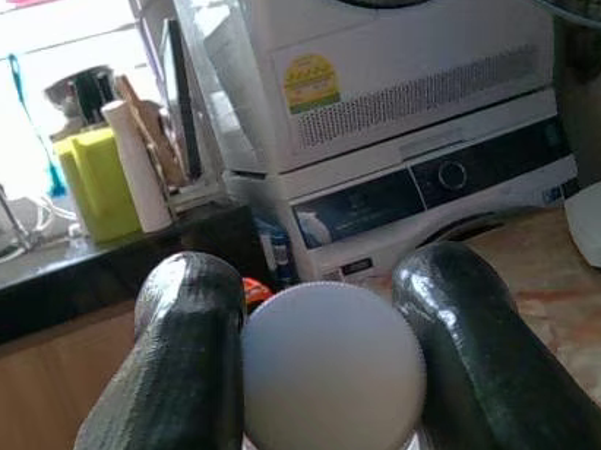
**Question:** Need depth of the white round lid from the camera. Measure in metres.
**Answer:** 0.079 m or so.

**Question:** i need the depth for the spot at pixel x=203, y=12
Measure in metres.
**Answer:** Approximately 1.112 m.

